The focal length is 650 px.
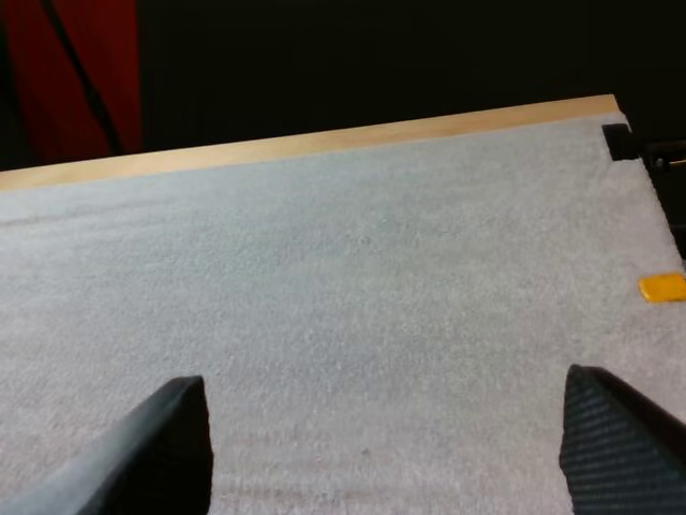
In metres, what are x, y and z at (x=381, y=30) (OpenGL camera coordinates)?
(0.047, 0.369, -1.023)

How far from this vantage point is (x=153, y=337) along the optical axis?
0.611m

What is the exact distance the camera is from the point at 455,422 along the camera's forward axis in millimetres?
473

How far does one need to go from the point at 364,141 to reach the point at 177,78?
537mm

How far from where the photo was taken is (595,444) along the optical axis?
10.3cm

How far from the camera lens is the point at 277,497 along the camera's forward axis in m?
0.456

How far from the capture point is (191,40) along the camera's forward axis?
1.133 m

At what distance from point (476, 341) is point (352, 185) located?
0.279m

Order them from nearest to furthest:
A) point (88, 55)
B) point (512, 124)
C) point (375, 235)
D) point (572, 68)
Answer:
point (375, 235), point (512, 124), point (572, 68), point (88, 55)

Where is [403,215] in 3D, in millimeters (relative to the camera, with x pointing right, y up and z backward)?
(55, 54, -676)

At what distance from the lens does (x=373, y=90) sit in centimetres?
106.3

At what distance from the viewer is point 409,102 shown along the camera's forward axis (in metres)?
0.994

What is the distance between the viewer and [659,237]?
0.576m

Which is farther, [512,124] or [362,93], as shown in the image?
[362,93]

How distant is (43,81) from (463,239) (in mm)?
957

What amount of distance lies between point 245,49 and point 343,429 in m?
0.809

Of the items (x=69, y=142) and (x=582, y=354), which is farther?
(x=69, y=142)

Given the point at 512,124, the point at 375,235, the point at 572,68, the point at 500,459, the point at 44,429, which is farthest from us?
the point at 572,68

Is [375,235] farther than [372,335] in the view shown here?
Yes

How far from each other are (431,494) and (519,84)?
67.9 centimetres

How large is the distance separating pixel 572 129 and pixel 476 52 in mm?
336

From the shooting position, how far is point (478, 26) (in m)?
0.984

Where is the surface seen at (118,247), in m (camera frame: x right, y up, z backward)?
(-0.262, 0.023, -0.741)
